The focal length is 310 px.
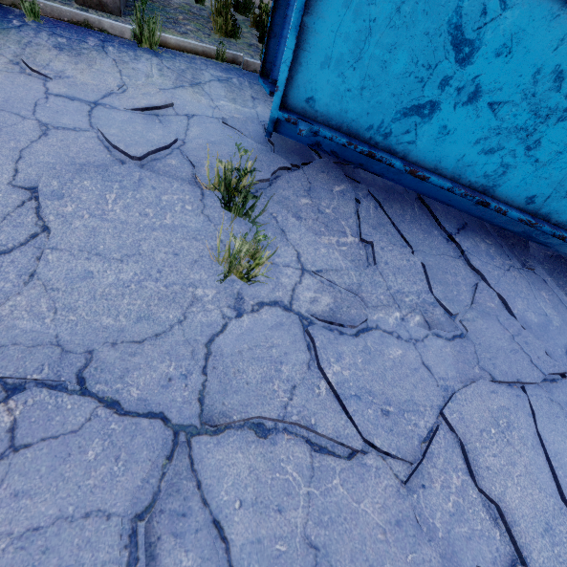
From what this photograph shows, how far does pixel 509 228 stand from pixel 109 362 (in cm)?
387

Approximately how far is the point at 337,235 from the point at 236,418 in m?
1.87

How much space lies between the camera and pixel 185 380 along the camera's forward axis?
176cm

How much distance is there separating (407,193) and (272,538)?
3.64m

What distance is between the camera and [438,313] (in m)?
2.66

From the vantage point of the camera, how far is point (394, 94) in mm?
2366

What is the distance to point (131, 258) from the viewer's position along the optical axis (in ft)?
6.82

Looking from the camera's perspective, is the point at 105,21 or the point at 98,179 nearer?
the point at 98,179

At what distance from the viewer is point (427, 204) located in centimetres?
363

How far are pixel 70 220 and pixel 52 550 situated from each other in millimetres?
1782

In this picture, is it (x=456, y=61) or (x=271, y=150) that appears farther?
(x=271, y=150)

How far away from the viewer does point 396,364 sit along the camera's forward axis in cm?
223

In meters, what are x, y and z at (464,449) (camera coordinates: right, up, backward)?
(1.17, -1.07, -1.97)

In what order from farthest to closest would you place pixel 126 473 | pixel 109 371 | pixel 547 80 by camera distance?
1. pixel 547 80
2. pixel 109 371
3. pixel 126 473

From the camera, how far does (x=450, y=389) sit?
2.25m

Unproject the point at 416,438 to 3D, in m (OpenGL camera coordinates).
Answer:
(0.81, -0.95, -1.87)

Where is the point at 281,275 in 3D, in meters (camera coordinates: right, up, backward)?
(-0.01, 0.06, -2.43)

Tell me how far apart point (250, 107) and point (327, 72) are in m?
1.91

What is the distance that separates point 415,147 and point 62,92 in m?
3.42

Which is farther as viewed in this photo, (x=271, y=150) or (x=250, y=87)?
(x=250, y=87)

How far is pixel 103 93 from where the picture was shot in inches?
127

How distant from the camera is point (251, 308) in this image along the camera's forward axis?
7.13ft

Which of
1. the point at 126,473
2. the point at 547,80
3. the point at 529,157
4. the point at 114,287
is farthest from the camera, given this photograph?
the point at 529,157
